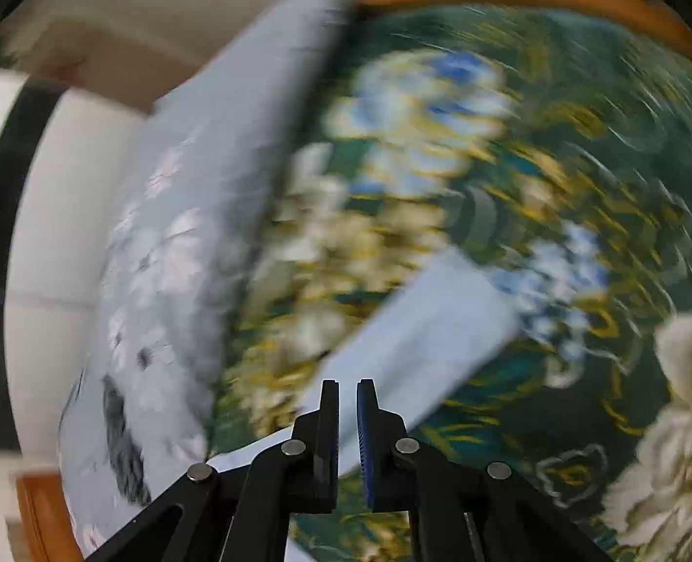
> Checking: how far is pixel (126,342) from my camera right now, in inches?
21.7
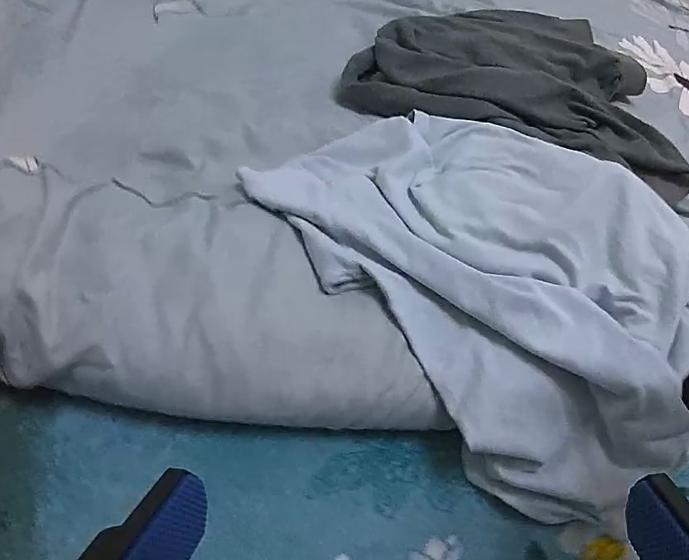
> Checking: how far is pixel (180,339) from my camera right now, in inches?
10.8
